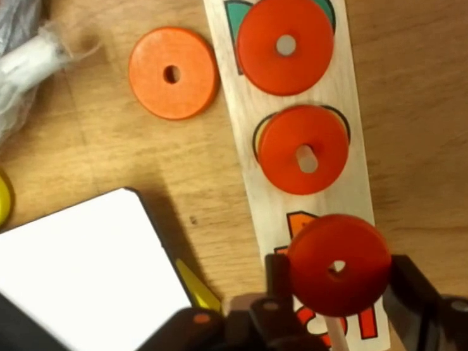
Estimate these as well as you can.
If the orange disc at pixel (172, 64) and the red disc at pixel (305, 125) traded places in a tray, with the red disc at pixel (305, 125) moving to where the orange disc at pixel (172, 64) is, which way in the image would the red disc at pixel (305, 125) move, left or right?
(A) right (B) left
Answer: B
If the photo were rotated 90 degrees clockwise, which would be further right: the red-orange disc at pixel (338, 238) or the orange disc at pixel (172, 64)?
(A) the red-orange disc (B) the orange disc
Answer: B
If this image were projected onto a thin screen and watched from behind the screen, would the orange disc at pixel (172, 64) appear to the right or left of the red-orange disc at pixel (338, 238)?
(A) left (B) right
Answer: B
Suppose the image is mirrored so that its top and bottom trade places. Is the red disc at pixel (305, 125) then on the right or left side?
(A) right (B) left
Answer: A
